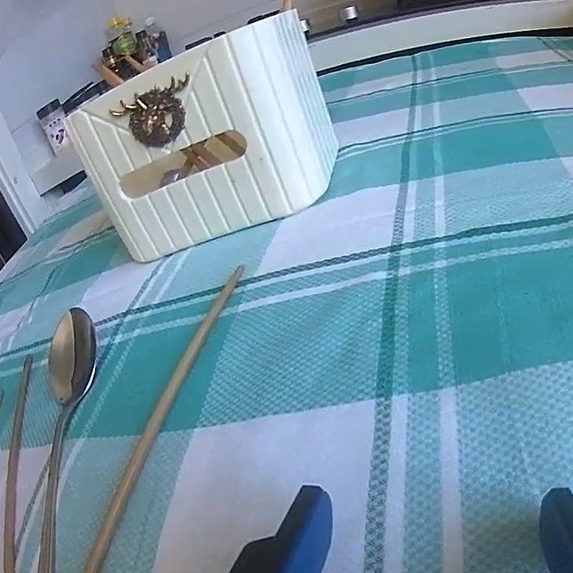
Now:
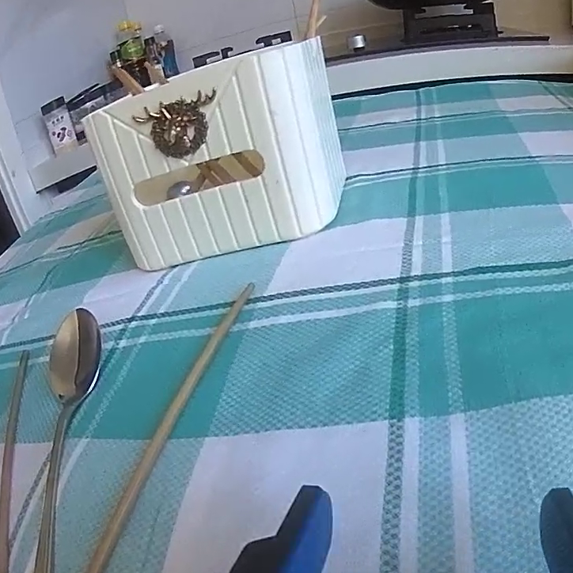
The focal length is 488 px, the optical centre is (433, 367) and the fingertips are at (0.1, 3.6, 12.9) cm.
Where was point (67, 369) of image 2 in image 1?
[64, 370]
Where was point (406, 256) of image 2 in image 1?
[398, 223]
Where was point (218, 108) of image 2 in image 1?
[193, 92]
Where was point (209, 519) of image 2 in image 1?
[197, 512]
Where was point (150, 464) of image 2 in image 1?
[141, 460]
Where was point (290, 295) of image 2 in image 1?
[280, 274]
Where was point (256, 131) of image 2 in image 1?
[233, 111]
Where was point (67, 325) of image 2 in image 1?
[63, 326]
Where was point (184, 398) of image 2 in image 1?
[174, 389]
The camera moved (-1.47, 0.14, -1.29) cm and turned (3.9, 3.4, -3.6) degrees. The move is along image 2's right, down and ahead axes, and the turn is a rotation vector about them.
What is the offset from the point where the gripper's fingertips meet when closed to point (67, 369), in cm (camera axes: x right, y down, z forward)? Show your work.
Same point in image 1: (64, 370)
Lens distortion: too large to triangulate
Depth ~ 21.2 cm
Right of the camera ~ -20.1 cm
Down from the camera ~ 0.1 cm
Offset = (right, down, depth) - fingertips = (-20.1, 0.1, 21.2) - (0.1, 3.6, 12.9) = (-20.2, -3.5, 8.3) cm
Is that point where the fingertips would close? no
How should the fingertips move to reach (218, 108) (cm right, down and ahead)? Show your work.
Same point in image 1: (193, 92)
Lens distortion: too large to triangulate
Depth ~ 23.6 cm
Right of the camera ~ -12.6 cm
Down from the camera ~ -15.2 cm
Offset = (right, down, depth) - fingertips = (-12.6, -15.2, 23.6) - (0.1, 3.6, 12.9) = (-12.7, -18.8, 10.7) cm
Is that point where the fingertips would close? no
